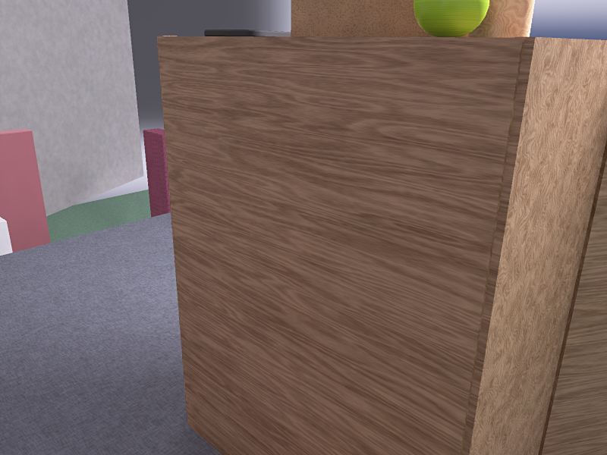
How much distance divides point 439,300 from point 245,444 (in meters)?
0.460

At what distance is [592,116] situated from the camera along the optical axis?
1.653ft

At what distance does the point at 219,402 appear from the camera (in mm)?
803

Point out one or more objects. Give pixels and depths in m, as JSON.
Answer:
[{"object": "phone", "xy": [244, 32], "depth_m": 0.612}]

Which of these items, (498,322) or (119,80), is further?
(119,80)

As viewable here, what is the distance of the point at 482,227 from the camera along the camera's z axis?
1.374 feet

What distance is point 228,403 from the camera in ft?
2.574

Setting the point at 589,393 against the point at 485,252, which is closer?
the point at 485,252

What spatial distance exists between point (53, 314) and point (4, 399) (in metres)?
0.323

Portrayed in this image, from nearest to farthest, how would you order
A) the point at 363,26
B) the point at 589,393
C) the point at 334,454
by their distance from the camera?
1. the point at 363,26
2. the point at 334,454
3. the point at 589,393

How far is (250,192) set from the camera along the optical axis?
0.623 metres

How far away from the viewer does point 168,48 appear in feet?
2.207

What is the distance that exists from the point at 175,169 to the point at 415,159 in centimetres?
40.0

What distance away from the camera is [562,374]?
0.660 m

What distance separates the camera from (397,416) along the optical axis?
1.765 ft

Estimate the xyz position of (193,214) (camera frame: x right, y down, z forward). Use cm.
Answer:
(-15.6, -1.9, 72.5)

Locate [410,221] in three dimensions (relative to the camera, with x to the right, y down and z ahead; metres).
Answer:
(0.098, -0.006, 0.468)

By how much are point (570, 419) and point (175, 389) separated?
0.685 metres
